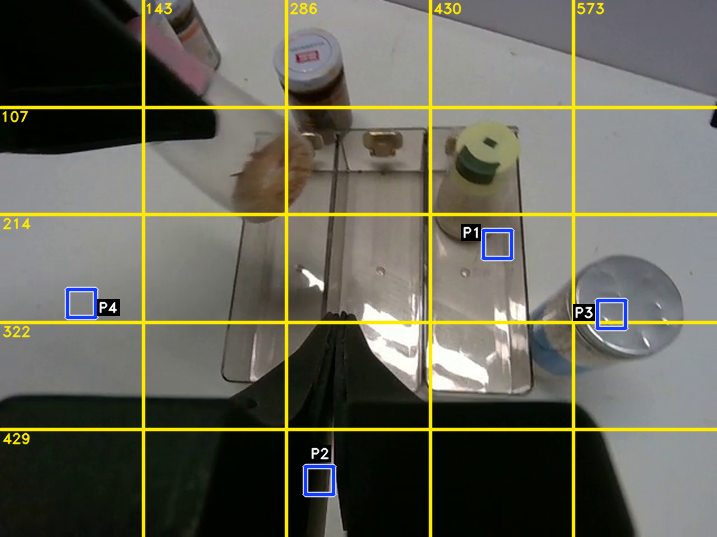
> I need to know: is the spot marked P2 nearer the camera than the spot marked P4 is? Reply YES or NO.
YES.
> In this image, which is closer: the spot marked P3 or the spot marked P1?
The spot marked P3.
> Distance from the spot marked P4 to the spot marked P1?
41.9 centimeters.
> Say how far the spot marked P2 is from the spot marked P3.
22.8 centimeters.
